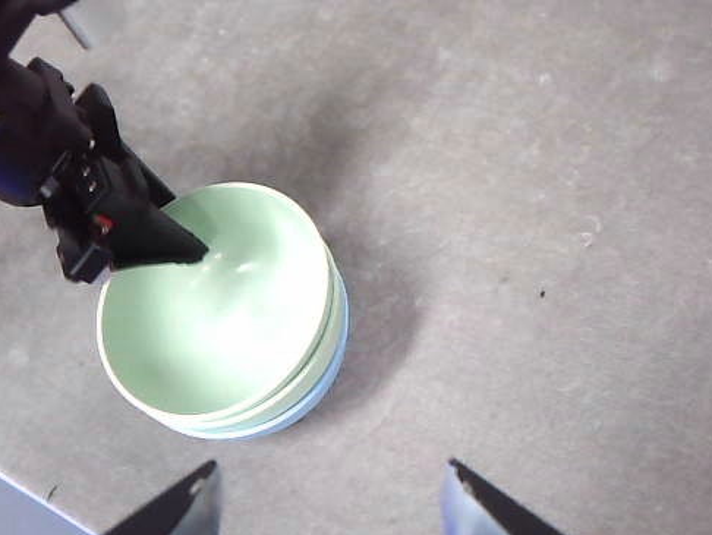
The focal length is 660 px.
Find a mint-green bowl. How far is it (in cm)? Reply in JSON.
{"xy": [199, 340], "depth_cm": 40.5}
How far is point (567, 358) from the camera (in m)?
0.385
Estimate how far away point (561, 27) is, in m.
0.477
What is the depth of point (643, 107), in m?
0.437
